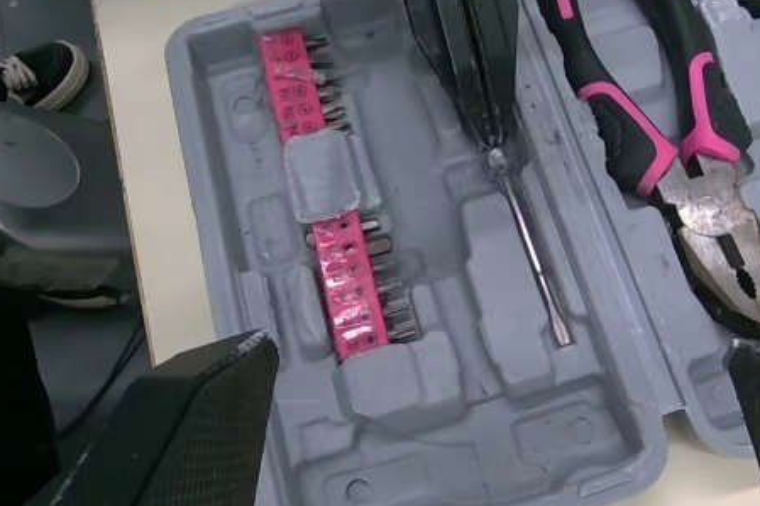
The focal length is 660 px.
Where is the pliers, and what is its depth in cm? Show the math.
Location: (689, 181)
Edges: (608, 171), (741, 113)
Size in pixels = √((741 - 608)² + (171 - 113)²) = 145 px
Real size ≈ 5.1 cm
Distance = focal length · real size / size in pixels = 660 · 5.1 / 145 = 23.2 cm
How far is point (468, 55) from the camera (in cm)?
20.9
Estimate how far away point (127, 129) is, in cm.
25.2
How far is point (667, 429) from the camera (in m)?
0.21
